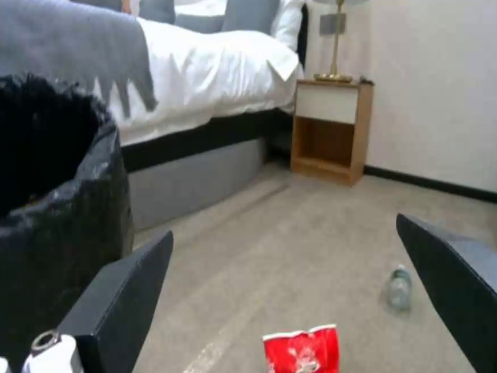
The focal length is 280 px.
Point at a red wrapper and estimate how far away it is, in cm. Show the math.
Location: (302, 359)
Endpoints: (268, 372), (339, 360)
Size in the image = √((339 - 268)² + (372 - 360)²) = 72 px
True size ≈ 14.8 cm
Distance = focal length × true size / size in the image = 280 × 14.8 / 72 = 57.6 cm
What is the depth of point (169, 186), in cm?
107.7
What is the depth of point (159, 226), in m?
1.08
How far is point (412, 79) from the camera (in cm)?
164.6
